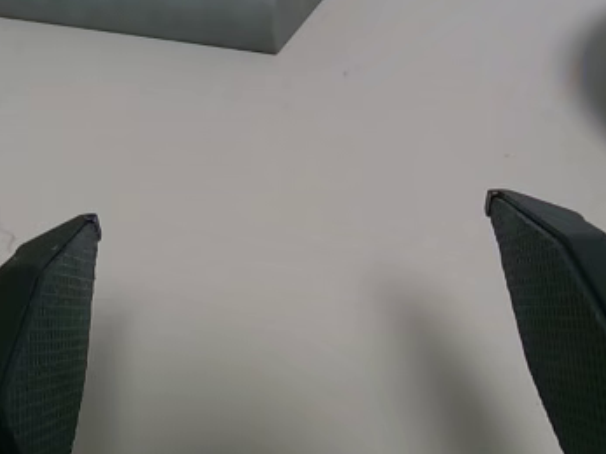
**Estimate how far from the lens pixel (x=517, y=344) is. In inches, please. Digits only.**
6.6

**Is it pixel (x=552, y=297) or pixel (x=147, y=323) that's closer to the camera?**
pixel (x=552, y=297)

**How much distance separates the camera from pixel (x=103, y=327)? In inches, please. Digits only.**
6.9

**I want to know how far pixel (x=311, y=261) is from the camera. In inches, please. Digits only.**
7.5

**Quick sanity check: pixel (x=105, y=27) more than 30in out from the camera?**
nope

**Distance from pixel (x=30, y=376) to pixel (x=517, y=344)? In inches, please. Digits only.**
4.6

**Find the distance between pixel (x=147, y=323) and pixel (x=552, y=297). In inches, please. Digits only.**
4.1

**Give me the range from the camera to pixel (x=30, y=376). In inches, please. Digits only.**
3.5

